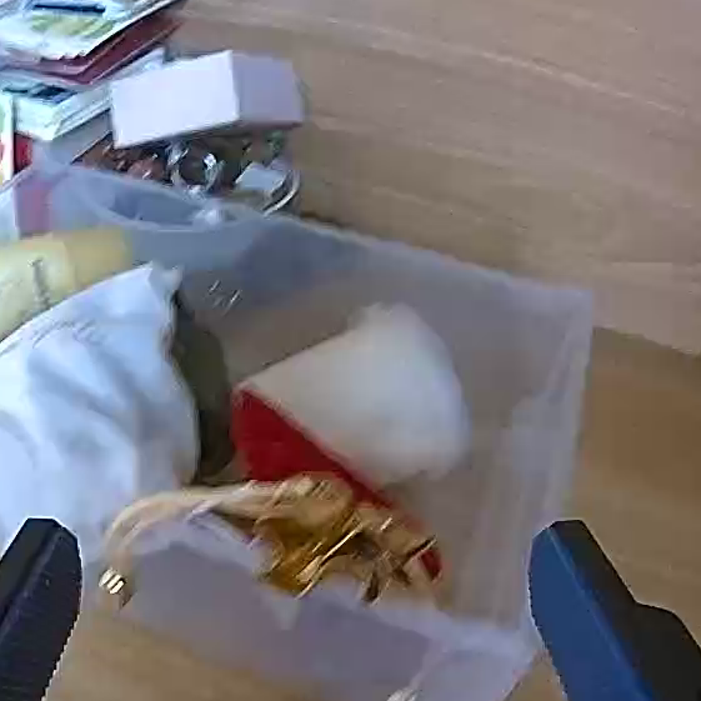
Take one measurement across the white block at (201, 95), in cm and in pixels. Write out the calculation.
Real span ≈ 9.5 cm
Edge pixels: (111, 107), (297, 84)
Apparent span = √((297 - 111)² + (107 - 84)²) = 187 px
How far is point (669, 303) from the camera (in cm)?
37.8
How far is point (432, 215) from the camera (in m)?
0.407
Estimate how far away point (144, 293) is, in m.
0.257
